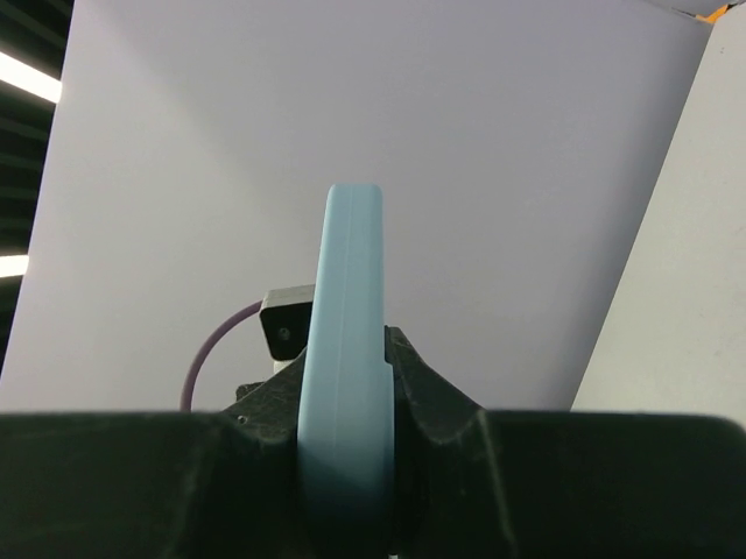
Query: Teleop here, how wide is the light-blue soft phone case so I can set the jaws (centimeters)?
Result: about 1.4 centimeters
Query: What distance is the light-blue soft phone case from the camera at (centimeters)?
Result: about 8.4 centimeters
